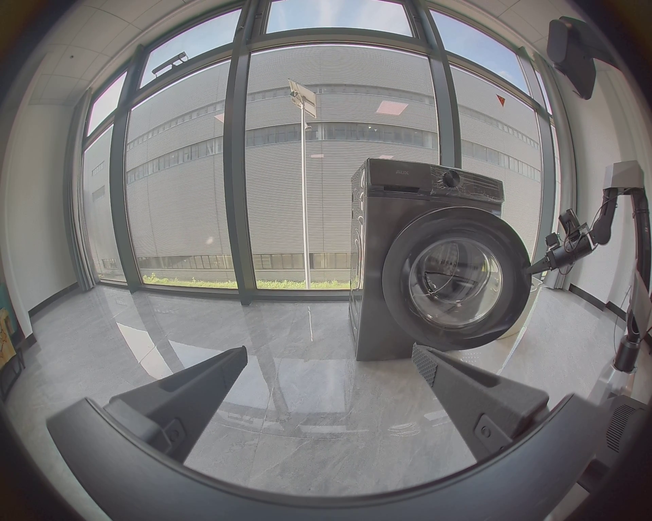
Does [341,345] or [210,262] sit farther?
[210,262]

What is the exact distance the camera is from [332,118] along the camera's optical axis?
96.9 centimetres

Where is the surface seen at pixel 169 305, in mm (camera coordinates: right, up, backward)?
(-1281, -380, -1131)

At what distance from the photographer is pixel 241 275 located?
1.157 metres

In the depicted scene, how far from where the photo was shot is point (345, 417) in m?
0.492

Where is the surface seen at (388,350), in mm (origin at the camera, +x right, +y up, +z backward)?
(280, -407, -708)

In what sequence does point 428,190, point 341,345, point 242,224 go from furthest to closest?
point 242,224 > point 341,345 > point 428,190

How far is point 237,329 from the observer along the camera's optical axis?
3.151ft

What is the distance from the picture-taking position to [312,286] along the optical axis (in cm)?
133.4

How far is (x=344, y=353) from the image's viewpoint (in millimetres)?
801

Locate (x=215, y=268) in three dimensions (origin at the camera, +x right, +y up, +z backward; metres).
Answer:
(-0.895, -0.072, -1.305)

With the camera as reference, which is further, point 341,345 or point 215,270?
point 215,270

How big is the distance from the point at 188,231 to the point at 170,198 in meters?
0.333

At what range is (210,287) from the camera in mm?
1364

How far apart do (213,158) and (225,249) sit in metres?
0.686

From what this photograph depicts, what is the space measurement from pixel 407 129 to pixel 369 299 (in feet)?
3.810

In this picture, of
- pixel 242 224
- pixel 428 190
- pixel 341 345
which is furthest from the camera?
pixel 242 224

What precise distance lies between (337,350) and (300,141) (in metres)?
1.268

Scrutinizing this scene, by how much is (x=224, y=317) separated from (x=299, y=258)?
26.25 inches

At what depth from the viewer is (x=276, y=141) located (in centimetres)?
102.5

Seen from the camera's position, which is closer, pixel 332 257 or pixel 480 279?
pixel 480 279

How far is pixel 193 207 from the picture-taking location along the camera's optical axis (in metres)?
1.148

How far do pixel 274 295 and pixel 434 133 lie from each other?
5.511 ft
